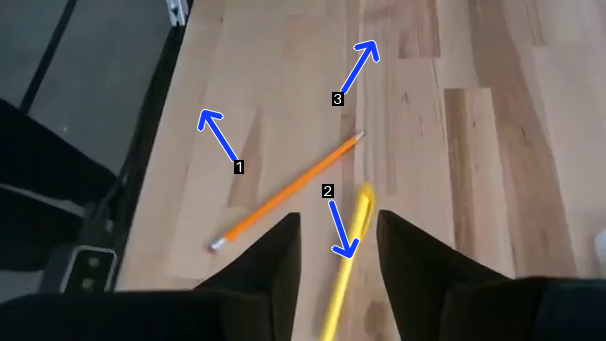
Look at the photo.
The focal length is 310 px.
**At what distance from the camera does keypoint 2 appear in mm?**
263 mm

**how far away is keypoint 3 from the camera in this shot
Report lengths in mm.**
344 mm

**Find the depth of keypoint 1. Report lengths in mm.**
351 mm

